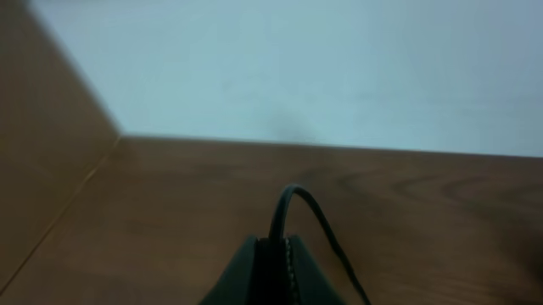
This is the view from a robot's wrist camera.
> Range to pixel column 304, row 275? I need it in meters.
~0.065 m
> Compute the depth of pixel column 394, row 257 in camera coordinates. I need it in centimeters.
~48.0 cm
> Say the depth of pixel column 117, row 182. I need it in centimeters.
~66.7 cm
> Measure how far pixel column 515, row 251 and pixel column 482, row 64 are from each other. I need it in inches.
~12.7 in
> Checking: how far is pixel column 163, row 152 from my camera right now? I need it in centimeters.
~72.2 cm
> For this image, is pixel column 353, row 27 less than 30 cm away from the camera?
No
